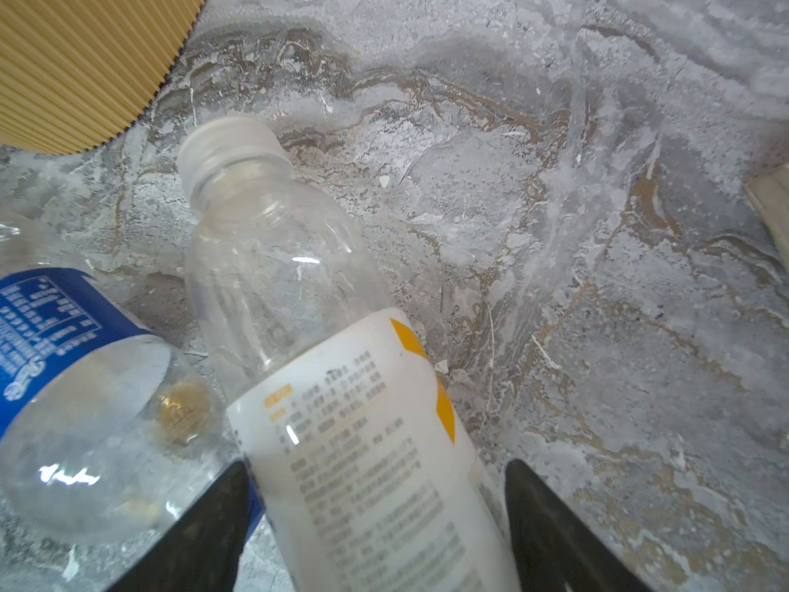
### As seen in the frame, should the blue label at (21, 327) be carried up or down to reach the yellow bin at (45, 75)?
up

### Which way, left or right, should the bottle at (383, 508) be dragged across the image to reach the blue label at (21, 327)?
left

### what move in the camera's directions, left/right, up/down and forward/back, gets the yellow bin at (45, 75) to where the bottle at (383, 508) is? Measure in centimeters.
right 14.0; down 13.4; back 5.9

